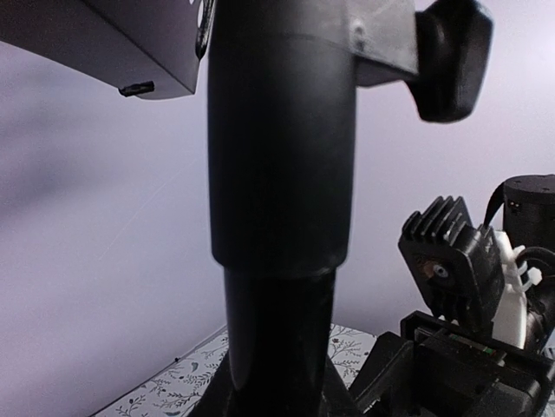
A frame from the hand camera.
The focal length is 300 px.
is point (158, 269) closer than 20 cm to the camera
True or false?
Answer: False.
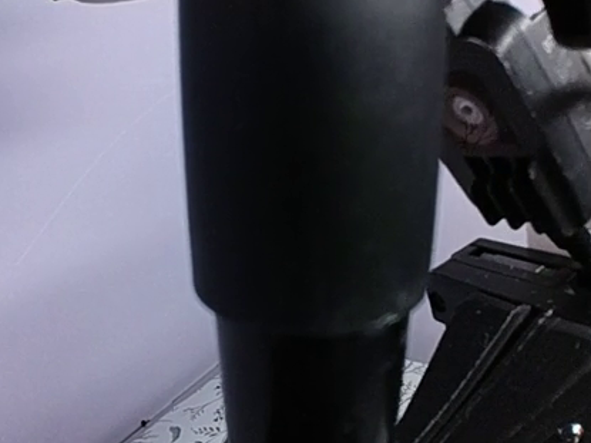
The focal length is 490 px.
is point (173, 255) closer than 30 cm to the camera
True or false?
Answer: False.
